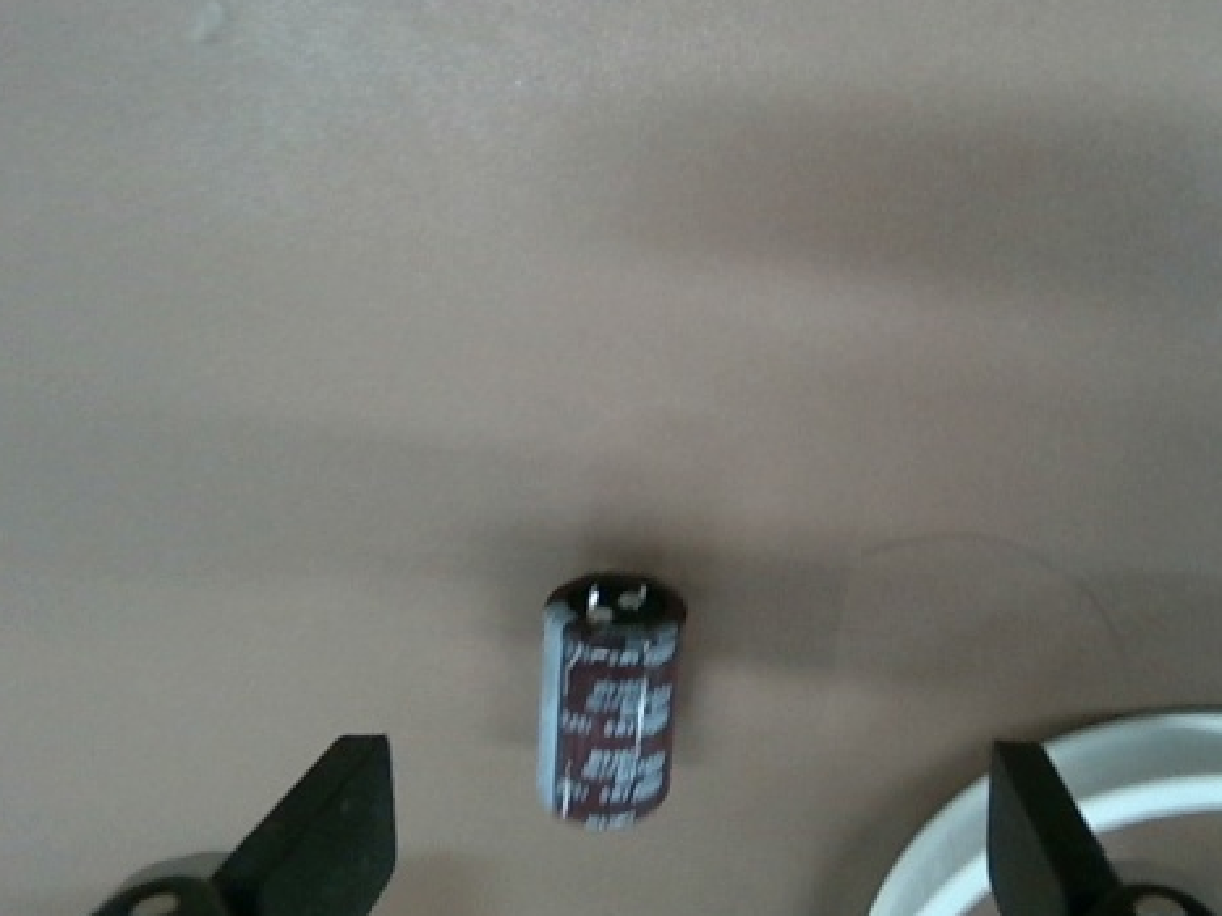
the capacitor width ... 3 cm
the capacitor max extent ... 5 cm
